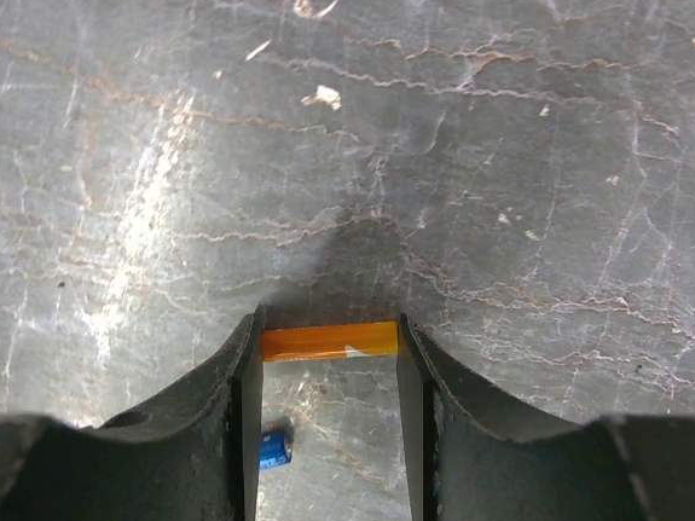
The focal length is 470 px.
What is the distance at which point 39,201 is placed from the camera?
14.1cm

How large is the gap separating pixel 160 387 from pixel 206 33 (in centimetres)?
11.2

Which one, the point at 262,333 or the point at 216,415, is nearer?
the point at 216,415

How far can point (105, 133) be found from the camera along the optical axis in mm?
137

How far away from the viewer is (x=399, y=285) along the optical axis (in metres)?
0.150

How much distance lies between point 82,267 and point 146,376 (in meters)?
0.041

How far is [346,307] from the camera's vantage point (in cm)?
15.2

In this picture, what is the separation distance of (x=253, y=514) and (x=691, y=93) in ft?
0.546

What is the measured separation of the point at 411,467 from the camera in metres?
0.121

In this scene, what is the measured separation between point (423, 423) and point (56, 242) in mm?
122

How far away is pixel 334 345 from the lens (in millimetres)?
144

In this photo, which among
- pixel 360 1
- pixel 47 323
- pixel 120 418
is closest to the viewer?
pixel 120 418

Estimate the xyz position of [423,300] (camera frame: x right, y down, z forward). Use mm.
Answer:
(24, 13, 152)

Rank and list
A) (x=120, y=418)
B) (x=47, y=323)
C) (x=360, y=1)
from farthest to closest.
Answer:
(x=47, y=323) > (x=360, y=1) > (x=120, y=418)

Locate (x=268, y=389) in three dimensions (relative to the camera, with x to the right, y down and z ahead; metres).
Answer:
(-0.026, 0.044, 0.158)

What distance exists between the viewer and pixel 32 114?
13.5 centimetres

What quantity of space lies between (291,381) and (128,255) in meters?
0.066

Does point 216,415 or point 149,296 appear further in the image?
point 149,296

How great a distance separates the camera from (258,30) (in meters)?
0.131

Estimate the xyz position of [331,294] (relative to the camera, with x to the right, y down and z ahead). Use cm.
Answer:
(-0.5, 1.1, 15.0)

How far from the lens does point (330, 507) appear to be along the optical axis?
0.170 m

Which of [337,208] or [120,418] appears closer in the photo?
[120,418]

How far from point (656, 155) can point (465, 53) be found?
66mm
